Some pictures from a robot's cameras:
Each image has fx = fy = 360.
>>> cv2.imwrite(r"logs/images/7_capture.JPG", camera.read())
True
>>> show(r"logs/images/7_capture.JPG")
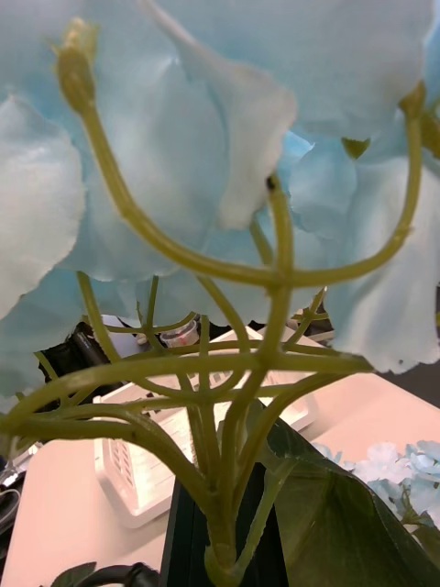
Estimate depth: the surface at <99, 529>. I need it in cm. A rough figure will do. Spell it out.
sixty centimetres

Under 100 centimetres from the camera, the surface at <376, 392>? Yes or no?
yes

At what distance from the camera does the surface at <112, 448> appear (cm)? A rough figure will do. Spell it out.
sixty-four centimetres

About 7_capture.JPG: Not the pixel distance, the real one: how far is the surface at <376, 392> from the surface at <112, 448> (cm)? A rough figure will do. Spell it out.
forty-nine centimetres

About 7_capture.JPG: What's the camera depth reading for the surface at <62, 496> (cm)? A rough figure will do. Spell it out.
seventy centimetres

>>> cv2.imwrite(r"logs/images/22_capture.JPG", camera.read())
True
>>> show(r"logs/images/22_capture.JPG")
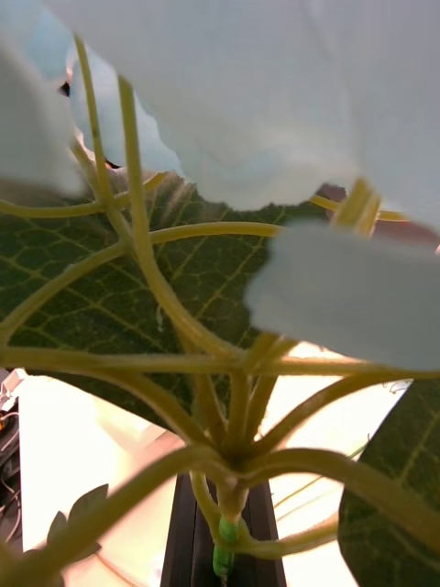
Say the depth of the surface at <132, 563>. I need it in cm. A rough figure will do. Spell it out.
forty-seven centimetres

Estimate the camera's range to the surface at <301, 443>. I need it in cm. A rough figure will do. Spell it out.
forty-nine centimetres

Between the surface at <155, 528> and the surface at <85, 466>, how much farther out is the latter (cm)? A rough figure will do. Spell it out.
thirteen centimetres

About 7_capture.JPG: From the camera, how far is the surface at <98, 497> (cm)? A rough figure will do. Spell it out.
sixty-six centimetres

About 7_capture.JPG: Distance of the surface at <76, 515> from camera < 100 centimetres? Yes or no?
yes

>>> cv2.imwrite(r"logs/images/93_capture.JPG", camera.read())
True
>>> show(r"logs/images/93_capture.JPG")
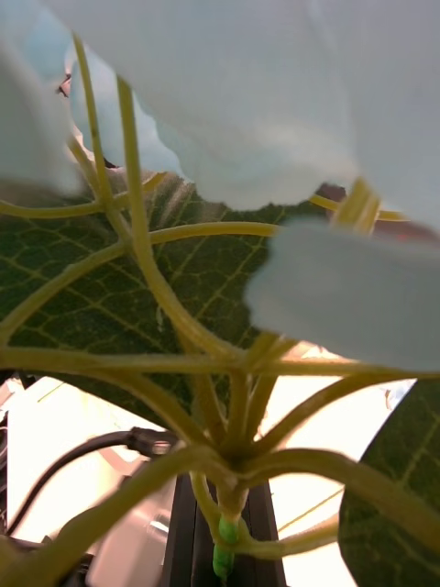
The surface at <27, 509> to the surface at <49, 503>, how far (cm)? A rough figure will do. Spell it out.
five centimetres

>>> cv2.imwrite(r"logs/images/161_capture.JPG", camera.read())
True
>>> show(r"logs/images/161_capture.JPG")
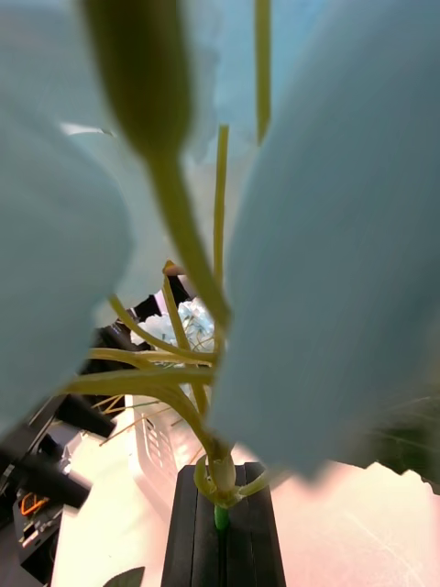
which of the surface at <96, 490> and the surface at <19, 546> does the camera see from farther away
the surface at <19, 546>

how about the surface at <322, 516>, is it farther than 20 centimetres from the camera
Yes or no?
yes

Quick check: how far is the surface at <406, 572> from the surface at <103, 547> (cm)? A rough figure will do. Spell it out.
forty-three centimetres

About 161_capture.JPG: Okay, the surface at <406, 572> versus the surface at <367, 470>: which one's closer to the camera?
the surface at <406, 572>

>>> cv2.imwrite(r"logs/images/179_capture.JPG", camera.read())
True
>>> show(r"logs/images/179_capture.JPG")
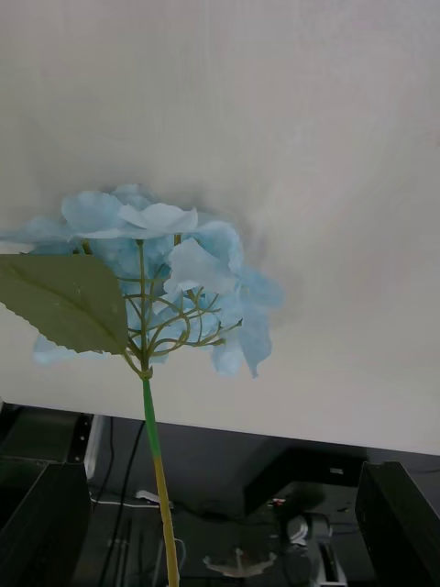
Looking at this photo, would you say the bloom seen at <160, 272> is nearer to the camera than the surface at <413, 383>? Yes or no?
yes

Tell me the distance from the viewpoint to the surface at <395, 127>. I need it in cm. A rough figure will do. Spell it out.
nineteen centimetres

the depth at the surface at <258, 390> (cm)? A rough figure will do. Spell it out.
thirty-six centimetres

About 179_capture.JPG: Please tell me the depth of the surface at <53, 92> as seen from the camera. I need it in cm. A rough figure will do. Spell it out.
eighteen centimetres

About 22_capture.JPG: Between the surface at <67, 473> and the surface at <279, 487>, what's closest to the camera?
the surface at <279, 487>

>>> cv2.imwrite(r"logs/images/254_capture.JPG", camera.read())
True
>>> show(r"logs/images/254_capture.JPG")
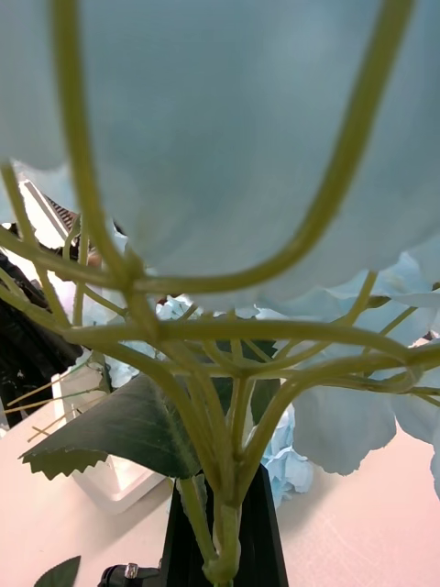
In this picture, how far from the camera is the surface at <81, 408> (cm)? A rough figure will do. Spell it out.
sixty-five centimetres

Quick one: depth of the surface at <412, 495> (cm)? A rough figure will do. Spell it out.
thirty-eight centimetres

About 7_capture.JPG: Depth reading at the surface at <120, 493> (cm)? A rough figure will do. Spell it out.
fifty-five centimetres

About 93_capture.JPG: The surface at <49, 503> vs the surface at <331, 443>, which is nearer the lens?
the surface at <331, 443>

